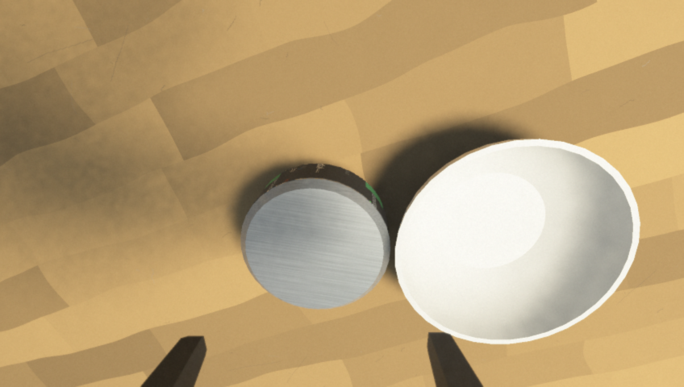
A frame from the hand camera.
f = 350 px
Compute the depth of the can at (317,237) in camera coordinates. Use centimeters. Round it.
approx. 19 cm
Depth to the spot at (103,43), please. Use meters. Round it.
approx. 0.19 m
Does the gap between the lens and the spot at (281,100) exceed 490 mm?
no
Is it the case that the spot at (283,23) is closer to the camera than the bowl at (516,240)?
yes
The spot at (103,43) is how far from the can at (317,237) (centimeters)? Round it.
approx. 16 cm
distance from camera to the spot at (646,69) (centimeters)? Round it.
approx. 18 cm
